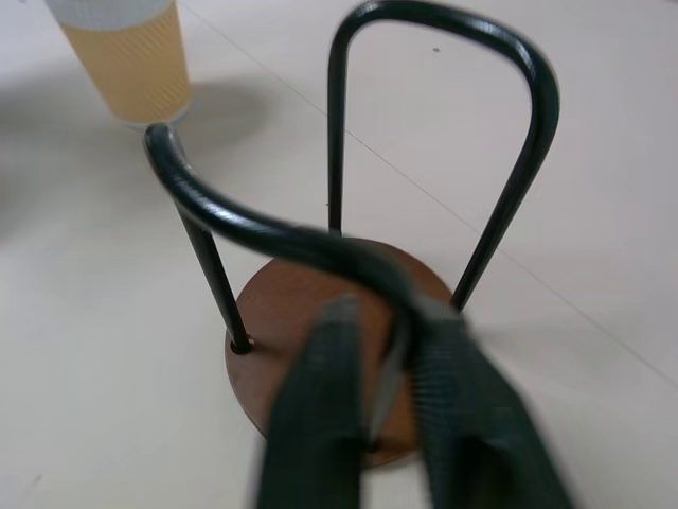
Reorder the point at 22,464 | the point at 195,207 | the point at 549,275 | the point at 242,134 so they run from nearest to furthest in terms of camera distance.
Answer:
the point at 195,207 → the point at 22,464 → the point at 549,275 → the point at 242,134

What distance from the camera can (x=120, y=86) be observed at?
9.96 inches

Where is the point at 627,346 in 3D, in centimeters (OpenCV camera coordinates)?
(13.9, 4.2, 19.5)

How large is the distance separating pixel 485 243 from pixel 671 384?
122mm

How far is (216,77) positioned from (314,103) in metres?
0.08

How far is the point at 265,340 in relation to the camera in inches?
7.05

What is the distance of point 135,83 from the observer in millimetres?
252

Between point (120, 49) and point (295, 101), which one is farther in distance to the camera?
point (295, 101)

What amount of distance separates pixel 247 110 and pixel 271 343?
0.18 m

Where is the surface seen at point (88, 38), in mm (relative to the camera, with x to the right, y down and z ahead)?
(-136, -121, 229)

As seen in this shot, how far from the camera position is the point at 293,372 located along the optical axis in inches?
2.75

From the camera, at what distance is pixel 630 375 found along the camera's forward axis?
187 mm

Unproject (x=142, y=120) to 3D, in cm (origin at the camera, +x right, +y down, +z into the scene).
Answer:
(-12.7, -9.0, 27.5)

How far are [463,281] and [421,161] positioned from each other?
0.12 m

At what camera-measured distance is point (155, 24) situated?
23.3cm

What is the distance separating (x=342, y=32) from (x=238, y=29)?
0.28 metres

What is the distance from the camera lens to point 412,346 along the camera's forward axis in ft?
0.25

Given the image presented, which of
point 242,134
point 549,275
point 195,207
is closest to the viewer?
point 195,207

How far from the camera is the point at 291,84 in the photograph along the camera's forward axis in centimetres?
31.4

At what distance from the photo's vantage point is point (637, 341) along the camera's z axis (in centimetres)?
19.7

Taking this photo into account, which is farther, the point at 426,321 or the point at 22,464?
the point at 22,464

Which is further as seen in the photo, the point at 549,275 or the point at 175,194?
the point at 549,275

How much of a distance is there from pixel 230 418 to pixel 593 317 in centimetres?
17.7
